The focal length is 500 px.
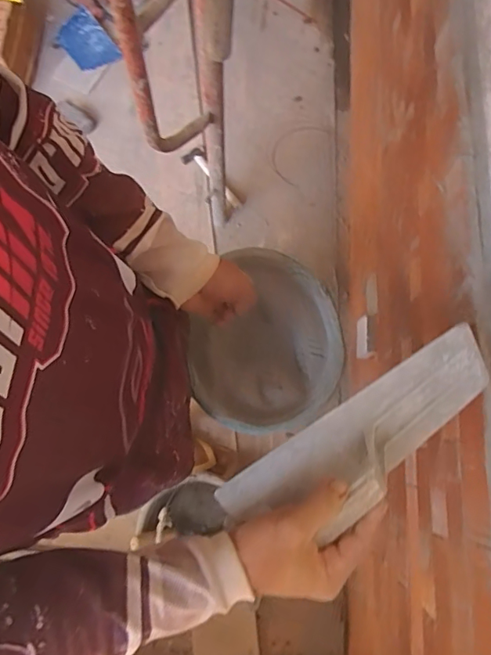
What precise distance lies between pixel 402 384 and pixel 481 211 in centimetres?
26.4

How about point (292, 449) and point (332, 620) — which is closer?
point (292, 449)

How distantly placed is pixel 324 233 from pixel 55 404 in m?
1.269

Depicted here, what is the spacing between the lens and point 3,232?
26.5 centimetres

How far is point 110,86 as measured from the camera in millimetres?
1627

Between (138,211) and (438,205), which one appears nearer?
(138,211)

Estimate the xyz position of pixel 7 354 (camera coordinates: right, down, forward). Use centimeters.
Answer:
(-12.8, 1.4, 27.6)

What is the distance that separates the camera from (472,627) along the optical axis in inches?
22.16

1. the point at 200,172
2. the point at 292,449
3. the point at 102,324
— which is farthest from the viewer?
the point at 200,172

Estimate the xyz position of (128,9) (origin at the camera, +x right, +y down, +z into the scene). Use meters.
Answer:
(-0.137, -0.371, 0.554)

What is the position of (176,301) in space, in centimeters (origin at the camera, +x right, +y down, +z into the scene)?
(-7.4, -3.0, 54.3)

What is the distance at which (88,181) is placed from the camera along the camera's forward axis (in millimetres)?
471

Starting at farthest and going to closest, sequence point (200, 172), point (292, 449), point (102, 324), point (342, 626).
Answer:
point (200, 172), point (342, 626), point (292, 449), point (102, 324)

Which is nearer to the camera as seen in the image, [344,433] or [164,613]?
[164,613]

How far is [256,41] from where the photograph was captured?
1.648 m

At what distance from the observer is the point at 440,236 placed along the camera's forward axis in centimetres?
70.5

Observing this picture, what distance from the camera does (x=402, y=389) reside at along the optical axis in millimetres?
495

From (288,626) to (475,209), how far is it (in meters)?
1.147

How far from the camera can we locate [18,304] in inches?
10.94

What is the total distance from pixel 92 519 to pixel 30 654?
0.572ft

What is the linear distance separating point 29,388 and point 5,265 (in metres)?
0.075

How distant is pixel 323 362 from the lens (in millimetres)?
794

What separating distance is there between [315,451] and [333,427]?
28 millimetres
